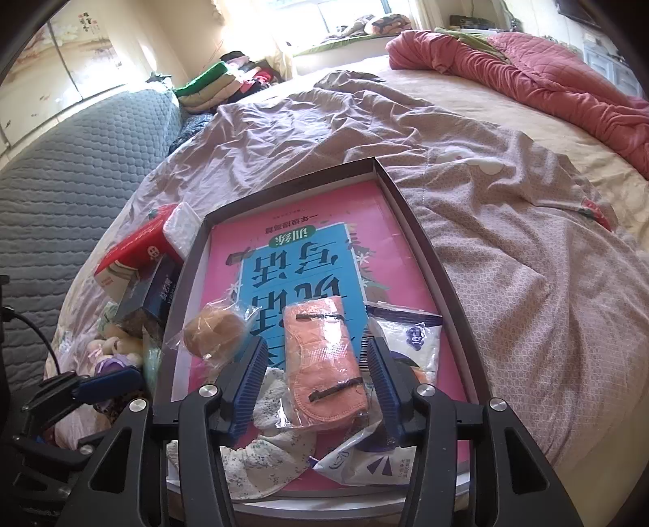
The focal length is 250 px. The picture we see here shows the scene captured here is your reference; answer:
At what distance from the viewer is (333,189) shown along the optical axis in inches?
11.00

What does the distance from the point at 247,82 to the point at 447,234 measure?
189.9 cm

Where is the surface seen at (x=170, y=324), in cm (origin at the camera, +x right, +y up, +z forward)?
(-13.5, -4.2, 19.5)

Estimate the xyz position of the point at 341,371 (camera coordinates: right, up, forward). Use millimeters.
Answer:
(12, -52, 132)

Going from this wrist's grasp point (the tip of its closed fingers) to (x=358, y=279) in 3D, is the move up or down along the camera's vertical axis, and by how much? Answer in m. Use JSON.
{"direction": "up", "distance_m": 0.035}

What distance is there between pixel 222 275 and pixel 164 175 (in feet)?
1.889

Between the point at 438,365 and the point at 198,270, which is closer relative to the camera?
the point at 438,365

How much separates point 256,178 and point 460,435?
1.429 feet

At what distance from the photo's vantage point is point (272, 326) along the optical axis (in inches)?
7.70

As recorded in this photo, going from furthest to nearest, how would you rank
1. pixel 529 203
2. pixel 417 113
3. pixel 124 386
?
1. pixel 417 113
2. pixel 529 203
3. pixel 124 386

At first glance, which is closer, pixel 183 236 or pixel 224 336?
pixel 224 336

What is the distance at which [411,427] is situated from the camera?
6.4 centimetres

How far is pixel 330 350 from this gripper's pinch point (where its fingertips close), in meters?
0.017

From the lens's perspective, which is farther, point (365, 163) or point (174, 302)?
point (365, 163)

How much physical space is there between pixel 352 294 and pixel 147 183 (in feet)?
2.459

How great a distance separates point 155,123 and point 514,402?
171.6 centimetres

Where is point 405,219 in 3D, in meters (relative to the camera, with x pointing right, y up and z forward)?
(0.074, 0.051, 0.206)

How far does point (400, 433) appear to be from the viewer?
2.50 inches

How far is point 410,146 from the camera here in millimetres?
308

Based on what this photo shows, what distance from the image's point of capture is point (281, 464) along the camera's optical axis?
0.383 feet

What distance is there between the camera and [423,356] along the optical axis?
13.2 centimetres

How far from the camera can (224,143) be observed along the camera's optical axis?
21.19 inches

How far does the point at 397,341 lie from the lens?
0.141m

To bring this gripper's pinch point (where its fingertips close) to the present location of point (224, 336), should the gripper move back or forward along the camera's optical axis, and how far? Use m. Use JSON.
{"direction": "forward", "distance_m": 0.036}

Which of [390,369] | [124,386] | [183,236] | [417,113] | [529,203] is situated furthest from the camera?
[417,113]

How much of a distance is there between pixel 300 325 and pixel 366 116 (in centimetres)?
45.2

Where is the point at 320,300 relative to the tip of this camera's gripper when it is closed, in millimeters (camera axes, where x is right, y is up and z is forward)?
(-1, 20, 52)
